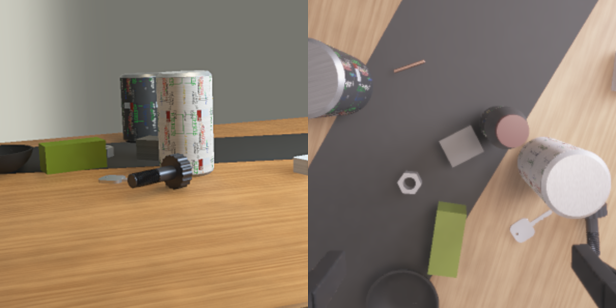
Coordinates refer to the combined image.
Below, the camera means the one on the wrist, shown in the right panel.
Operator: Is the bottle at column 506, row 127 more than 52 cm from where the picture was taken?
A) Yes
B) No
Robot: B) No
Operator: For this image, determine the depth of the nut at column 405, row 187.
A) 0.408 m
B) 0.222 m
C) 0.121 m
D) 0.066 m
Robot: A) 0.408 m
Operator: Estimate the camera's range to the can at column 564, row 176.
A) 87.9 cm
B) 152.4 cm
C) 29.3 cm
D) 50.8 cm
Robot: C) 29.3 cm
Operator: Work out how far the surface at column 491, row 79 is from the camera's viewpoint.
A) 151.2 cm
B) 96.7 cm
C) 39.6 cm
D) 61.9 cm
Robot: C) 39.6 cm
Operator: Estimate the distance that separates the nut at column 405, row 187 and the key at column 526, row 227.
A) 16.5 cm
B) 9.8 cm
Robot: A) 16.5 cm
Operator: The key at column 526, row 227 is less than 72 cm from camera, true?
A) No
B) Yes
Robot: B) Yes
